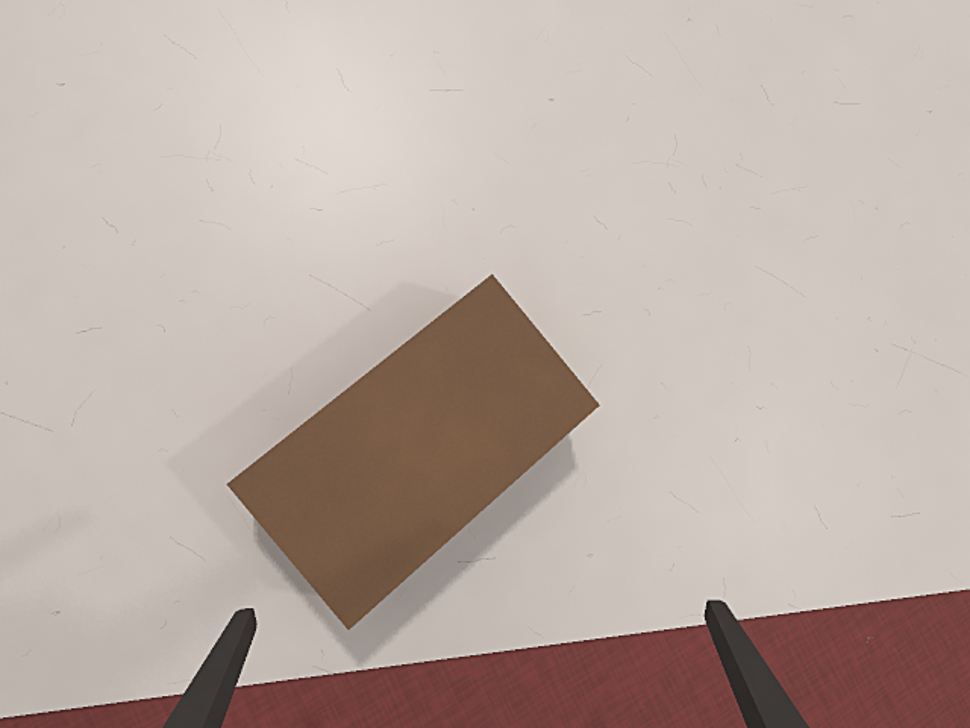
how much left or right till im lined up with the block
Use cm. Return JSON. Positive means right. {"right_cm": -1.9}
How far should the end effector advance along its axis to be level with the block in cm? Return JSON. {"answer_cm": 6.4}
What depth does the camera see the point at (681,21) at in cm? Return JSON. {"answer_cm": 26.1}
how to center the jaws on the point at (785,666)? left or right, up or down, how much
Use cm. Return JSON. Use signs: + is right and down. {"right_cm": 11.4, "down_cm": 10.7}
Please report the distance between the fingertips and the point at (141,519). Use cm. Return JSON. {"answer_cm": 13.3}
